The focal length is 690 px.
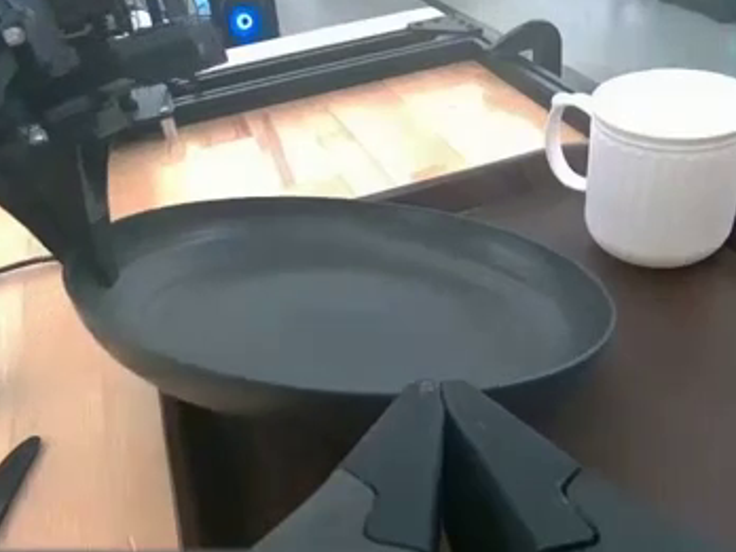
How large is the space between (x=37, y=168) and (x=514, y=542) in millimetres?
287

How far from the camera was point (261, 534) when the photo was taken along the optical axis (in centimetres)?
28.6

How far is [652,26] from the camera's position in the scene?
3.128 m

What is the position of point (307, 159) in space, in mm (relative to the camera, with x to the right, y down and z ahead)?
(-49, -95, 566)

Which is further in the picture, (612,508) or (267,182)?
(267,182)

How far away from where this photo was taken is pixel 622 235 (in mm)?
393

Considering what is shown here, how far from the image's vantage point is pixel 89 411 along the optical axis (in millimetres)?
360

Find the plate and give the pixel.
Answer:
[362, 307]

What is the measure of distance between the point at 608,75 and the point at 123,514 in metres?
2.801

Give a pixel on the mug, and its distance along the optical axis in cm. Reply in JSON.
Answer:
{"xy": [667, 159], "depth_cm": 35.6}

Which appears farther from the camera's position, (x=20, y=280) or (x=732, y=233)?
(x=20, y=280)

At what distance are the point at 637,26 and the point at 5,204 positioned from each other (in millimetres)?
3358

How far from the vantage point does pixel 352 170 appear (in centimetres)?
54.1

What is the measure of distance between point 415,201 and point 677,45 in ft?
9.559

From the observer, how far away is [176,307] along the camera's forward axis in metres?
0.329

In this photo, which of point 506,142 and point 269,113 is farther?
point 269,113

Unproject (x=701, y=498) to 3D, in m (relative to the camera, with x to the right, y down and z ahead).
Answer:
(0.138, 0.092, 0.275)

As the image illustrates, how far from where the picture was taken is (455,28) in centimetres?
72.3

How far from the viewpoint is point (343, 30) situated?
78.4 cm
